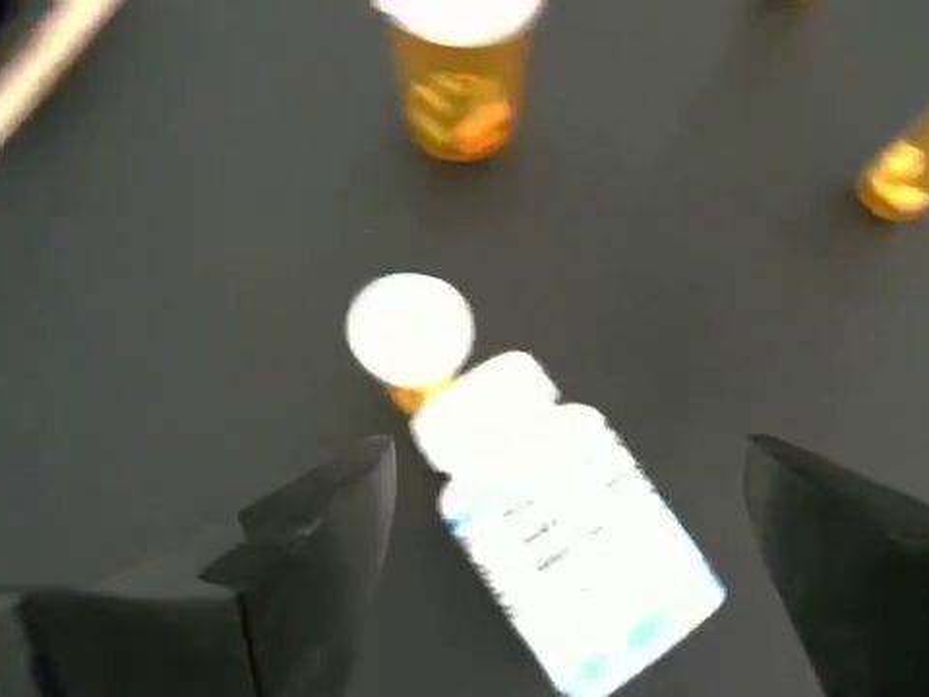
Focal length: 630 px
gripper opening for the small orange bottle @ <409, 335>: 0.030 metres
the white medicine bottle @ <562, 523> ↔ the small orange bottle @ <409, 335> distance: 0.058 metres
